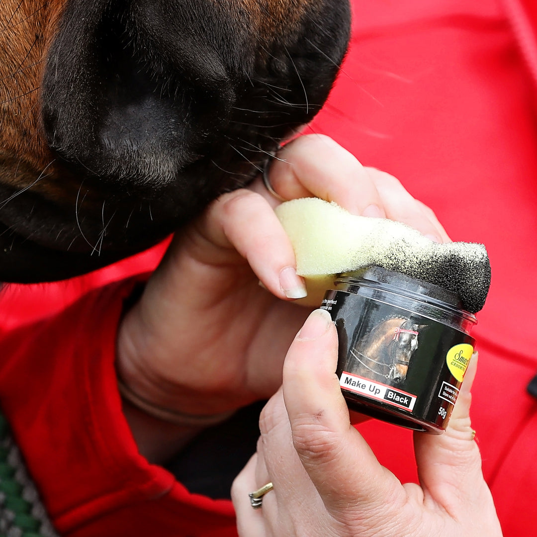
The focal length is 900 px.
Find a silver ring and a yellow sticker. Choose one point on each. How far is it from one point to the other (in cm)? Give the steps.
Silver ring: pixel (266, 175), depth ~ 43.8 cm
Yellow sticker: pixel (459, 360), depth ~ 33.9 cm
Difference across the image ~ 10.8 cm
Depth difference = 43.8 - 33.9 = 9.9 cm
Total distance = sqrt(difference across the image**2 + depth difference**2) = sqrt(10.8**2 + 9.9**2) = 14.7 cm
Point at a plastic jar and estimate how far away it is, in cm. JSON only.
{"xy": [400, 347], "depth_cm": 32.9}
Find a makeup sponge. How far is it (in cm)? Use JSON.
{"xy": [378, 247], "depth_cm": 35.0}
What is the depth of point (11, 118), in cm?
34.1
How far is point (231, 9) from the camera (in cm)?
32.8
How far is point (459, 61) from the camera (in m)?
0.591
